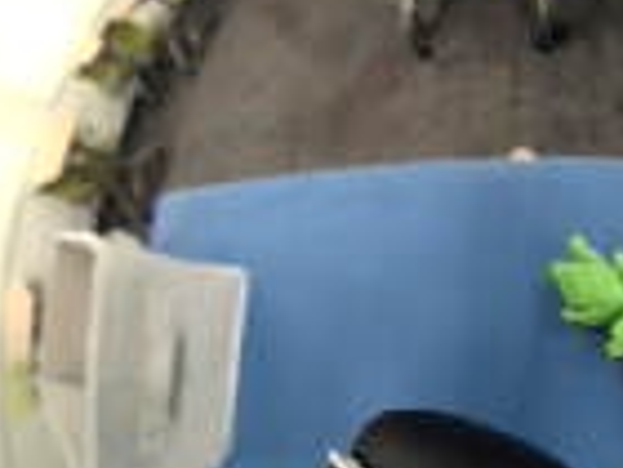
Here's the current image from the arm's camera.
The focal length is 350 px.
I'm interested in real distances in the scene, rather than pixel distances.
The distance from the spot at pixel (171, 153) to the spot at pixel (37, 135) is 1.1 metres.
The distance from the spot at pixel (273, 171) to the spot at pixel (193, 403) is 1.3 metres.
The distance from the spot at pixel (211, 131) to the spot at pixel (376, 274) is 1.9 metres.
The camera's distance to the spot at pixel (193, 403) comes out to 0.3 metres.
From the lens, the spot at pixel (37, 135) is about 2.1 metres away.
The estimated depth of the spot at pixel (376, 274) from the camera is 0.3 metres.
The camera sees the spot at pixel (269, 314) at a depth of 0.3 metres.
